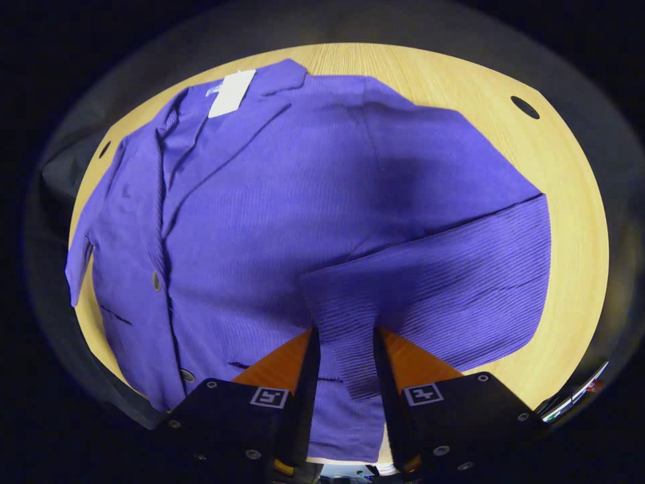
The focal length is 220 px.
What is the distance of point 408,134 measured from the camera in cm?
15.5

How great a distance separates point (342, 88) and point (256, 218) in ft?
0.564

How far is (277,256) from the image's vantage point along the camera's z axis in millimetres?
150

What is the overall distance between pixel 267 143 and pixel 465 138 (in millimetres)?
183

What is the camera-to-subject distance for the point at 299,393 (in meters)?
0.072

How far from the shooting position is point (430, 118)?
0.155 meters

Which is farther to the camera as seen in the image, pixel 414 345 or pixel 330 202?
pixel 330 202

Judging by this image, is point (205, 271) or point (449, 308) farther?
point (205, 271)

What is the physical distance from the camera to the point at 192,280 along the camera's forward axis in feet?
0.520

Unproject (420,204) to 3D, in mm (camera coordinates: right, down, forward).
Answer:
(72, -32, 144)

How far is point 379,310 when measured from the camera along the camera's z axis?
5.19 inches

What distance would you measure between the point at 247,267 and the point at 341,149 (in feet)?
0.412

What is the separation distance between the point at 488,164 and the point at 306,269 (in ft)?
0.623

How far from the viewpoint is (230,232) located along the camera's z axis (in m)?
0.158

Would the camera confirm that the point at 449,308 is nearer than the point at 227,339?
Yes

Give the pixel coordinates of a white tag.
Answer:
(230,95)

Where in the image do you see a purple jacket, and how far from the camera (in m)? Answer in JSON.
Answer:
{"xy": [285, 202], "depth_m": 0.155}

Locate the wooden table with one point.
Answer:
(573, 222)

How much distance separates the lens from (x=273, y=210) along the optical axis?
0.156 m

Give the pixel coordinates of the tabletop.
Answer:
(524, 107)

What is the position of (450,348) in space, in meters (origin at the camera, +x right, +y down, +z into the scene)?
(0.090, 0.087, 0.117)
